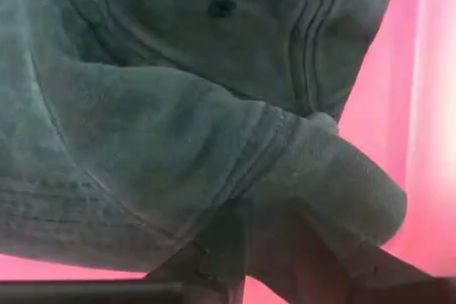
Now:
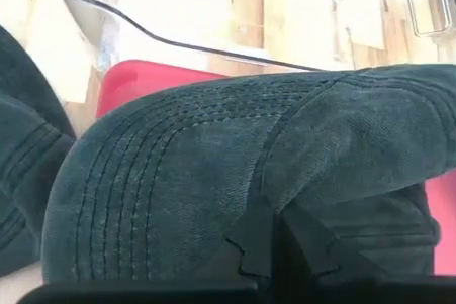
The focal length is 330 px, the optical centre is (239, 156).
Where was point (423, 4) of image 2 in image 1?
out of view
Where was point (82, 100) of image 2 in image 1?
out of view
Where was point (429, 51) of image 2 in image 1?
out of view
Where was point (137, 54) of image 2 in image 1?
out of view
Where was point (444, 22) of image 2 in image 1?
out of view
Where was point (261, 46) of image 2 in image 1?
out of view
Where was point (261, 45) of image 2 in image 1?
out of view
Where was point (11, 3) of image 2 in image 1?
out of view
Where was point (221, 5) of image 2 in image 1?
out of view
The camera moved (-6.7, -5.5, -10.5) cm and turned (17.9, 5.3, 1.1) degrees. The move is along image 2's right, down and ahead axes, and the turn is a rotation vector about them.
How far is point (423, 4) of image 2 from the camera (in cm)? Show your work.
In image 1: out of view, so can't triangulate
Depth ≈ 39.0 cm
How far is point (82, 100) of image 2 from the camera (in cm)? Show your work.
In image 1: out of view, so can't triangulate
Depth ≈ 24.4 cm
